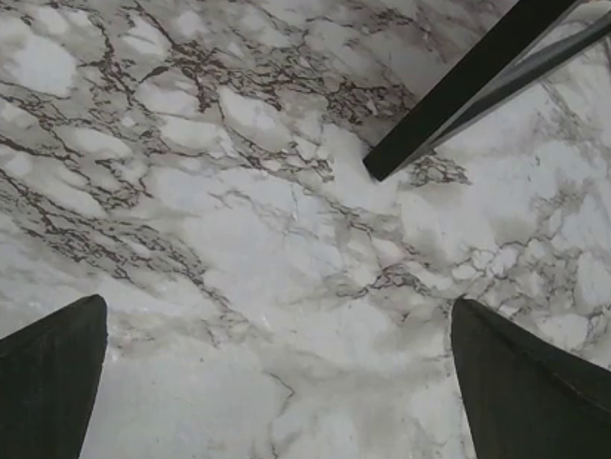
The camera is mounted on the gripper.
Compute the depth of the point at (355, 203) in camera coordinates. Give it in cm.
Roughly 29 centimeters from the viewpoint.
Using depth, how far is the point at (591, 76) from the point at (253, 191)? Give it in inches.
~18 inches
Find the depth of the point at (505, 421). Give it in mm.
109 millimeters.
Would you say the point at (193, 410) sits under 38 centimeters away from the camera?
Yep
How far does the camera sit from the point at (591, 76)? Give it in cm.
I'd say 55 centimeters.
